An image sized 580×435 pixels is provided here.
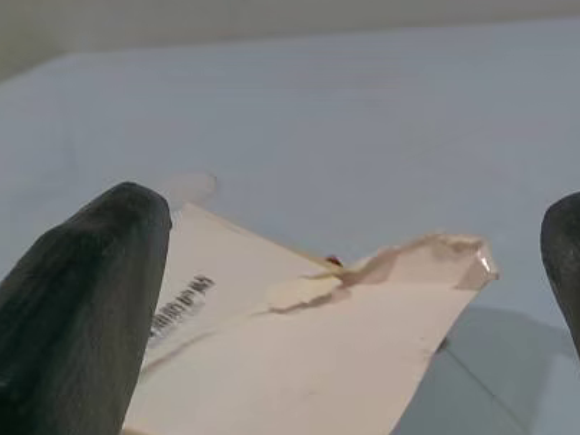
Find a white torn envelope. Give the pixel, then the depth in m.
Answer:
(309, 405), 0.187 m

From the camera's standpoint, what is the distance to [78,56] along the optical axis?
2.790 ft

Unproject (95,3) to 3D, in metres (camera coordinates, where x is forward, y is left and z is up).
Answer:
(0.836, 0.283, 0.312)

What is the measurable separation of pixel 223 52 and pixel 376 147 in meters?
0.47

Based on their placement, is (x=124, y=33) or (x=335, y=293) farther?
(x=124, y=33)

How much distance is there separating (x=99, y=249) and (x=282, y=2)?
80.7cm

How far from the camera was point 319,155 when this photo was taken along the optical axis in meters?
0.40

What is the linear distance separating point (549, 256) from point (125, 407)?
7.2 cm

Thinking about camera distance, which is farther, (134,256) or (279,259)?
(279,259)

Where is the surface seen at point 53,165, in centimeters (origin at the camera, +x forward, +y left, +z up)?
(45.1, 18.1, 4.0)

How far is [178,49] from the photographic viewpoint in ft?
2.72

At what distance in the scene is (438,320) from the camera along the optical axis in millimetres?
200

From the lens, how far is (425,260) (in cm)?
22.6

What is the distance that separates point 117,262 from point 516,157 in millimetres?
335

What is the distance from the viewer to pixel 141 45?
2.793 ft

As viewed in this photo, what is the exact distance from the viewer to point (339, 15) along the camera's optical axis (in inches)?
32.28

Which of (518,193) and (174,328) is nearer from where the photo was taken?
(174,328)

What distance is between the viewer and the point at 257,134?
44.9cm
